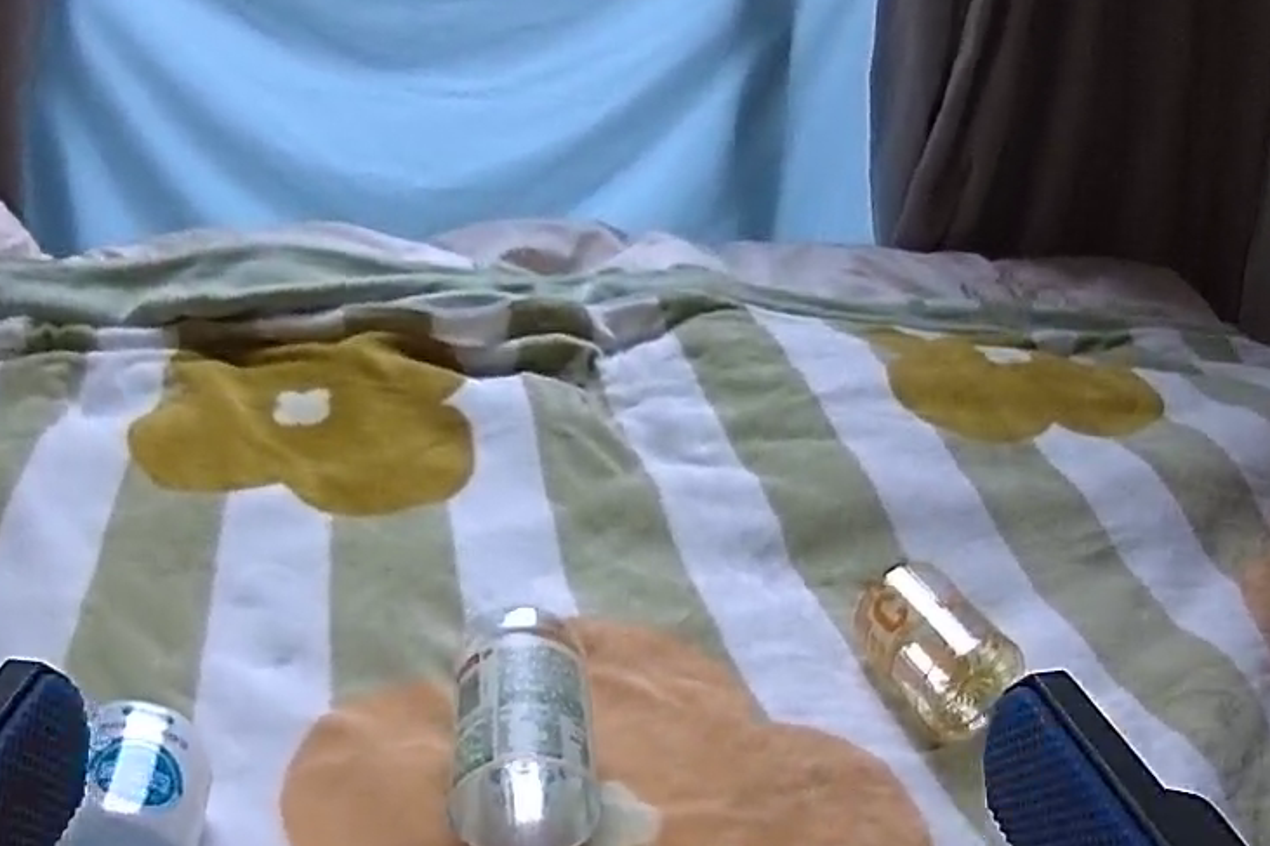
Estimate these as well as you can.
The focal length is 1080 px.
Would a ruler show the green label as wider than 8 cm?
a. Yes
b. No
b
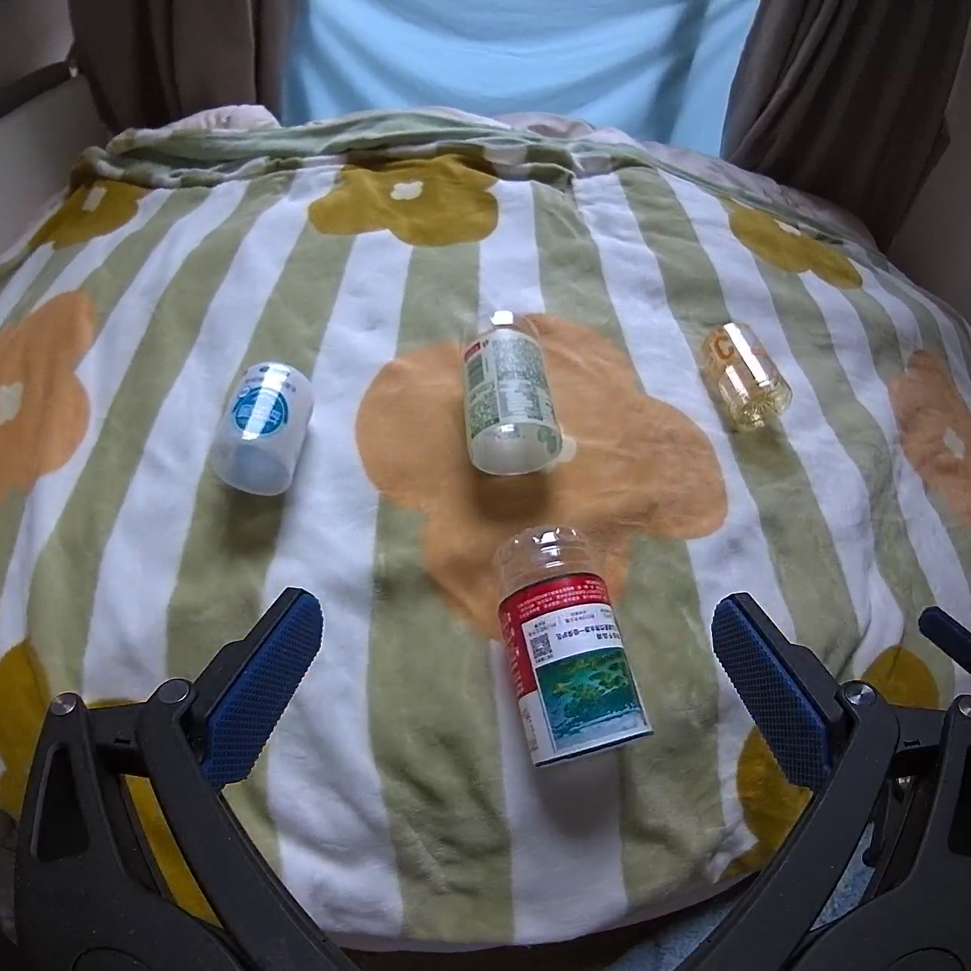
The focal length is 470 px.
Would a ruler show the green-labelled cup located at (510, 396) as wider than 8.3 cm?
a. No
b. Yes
a
